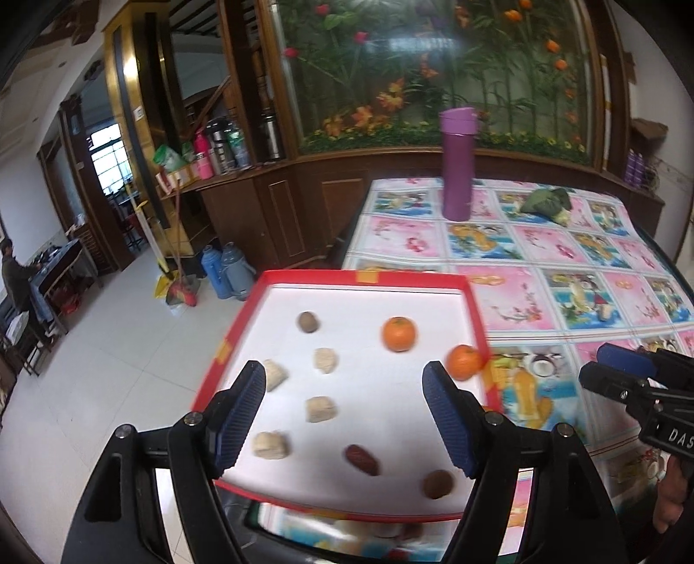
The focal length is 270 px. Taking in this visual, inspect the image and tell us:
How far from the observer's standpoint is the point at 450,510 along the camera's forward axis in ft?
0.46

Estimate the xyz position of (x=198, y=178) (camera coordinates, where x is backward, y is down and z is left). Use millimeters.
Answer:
(-1497, -783, 990)

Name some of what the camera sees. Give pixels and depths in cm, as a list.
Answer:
- pale crumbly chunk (320, 409): 20.5 cm
- shallow red-rimmed white tray (369, 280): 33.2 cm
- dark red oblong date (361, 459): 17.4 cm

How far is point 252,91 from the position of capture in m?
1.18

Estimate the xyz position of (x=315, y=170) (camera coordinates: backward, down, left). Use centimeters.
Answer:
(-135.2, -67.5, 15.4)

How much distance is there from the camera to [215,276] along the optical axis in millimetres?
1574

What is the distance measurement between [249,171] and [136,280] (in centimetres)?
195.5

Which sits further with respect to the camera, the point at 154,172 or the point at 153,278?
the point at 153,278

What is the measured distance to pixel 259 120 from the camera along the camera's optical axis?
129.2cm

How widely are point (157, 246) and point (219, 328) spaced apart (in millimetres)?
1053

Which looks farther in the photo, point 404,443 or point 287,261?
point 287,261

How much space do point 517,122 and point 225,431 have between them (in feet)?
5.35

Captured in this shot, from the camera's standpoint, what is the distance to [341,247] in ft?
1.50

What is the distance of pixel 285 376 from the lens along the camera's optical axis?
9.89 inches

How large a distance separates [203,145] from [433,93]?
1.46m

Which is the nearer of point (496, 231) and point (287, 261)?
point (496, 231)

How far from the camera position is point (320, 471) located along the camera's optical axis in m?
0.18

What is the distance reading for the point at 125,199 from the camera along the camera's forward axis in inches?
106.62
